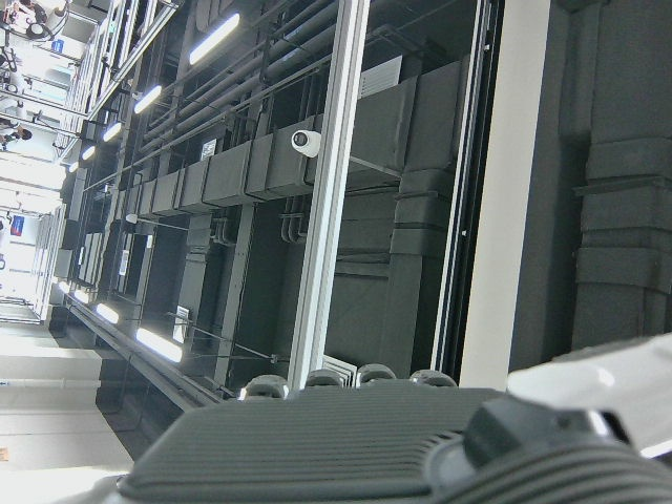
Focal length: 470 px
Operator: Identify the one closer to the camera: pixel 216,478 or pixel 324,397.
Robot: pixel 216,478
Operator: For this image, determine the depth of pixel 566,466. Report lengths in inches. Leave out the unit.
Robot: 2.9
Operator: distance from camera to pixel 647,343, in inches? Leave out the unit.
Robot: 3.6
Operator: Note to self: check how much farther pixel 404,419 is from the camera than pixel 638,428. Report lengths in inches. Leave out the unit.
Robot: 0.8
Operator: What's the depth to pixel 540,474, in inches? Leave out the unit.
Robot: 2.9
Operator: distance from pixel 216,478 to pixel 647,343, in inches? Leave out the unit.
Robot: 3.4
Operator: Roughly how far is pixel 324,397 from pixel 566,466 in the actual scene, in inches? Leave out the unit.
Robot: 2.2
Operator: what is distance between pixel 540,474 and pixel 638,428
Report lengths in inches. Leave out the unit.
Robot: 0.9
